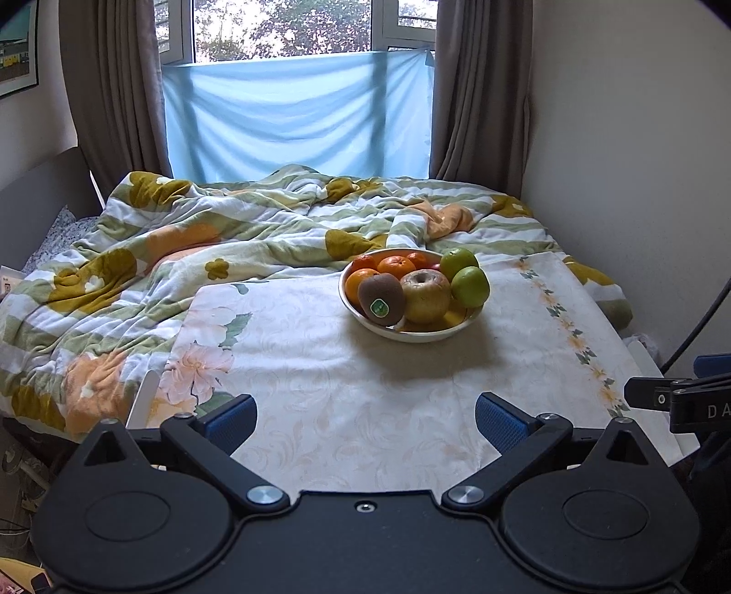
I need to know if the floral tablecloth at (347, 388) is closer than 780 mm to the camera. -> yes
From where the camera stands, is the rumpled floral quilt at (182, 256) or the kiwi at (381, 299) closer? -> the kiwi
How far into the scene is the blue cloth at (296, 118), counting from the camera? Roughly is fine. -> 136 cm
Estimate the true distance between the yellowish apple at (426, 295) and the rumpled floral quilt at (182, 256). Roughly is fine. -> 74 cm
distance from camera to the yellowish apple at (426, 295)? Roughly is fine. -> 40 cm
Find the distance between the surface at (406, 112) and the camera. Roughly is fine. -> 140 cm
